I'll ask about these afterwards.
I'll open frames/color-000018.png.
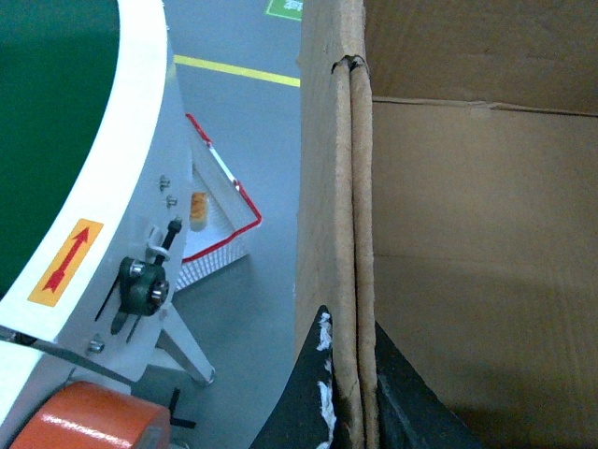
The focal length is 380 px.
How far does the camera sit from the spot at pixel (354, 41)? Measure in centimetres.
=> ~9.2 cm
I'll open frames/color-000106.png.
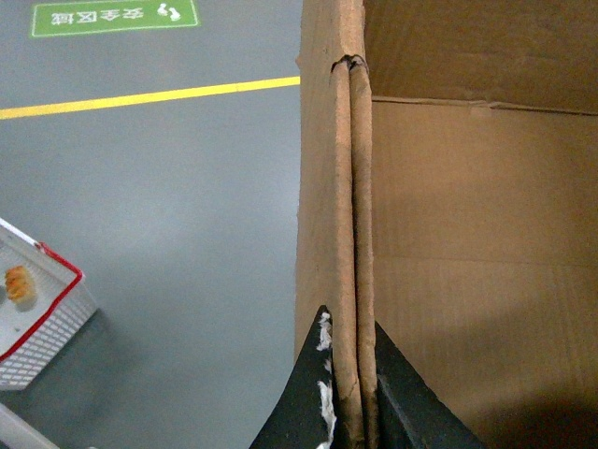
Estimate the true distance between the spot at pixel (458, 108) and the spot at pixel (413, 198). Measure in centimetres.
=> ~9.5 cm
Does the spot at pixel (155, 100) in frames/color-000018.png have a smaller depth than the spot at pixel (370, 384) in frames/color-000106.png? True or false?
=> false
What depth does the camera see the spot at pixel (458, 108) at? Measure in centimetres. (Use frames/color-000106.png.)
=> ~32.5 cm
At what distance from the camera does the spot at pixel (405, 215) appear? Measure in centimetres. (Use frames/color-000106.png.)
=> ~29.5 cm
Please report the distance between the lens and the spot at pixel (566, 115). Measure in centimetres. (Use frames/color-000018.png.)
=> ~33.0 cm
